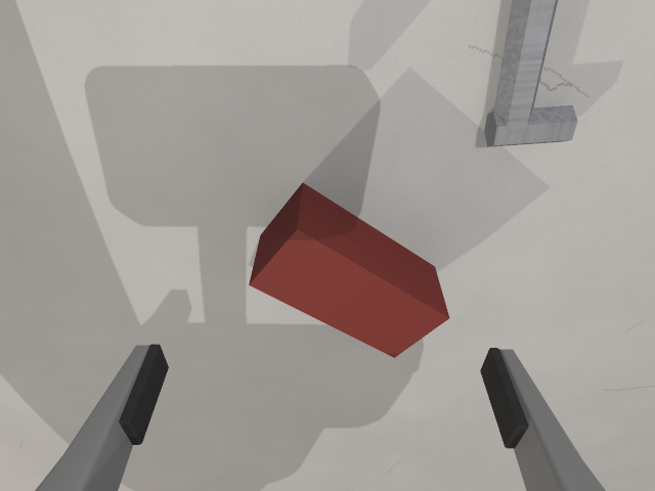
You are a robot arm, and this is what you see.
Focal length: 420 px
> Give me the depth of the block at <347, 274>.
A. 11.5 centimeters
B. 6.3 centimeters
A
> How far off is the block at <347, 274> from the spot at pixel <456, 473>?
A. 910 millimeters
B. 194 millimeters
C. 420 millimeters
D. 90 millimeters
B
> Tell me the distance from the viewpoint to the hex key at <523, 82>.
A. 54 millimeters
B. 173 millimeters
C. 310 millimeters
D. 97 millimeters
D
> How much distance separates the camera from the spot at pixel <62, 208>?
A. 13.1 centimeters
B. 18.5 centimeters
A
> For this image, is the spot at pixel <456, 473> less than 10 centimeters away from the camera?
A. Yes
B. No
B
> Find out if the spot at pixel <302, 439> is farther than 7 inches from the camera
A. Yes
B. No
A
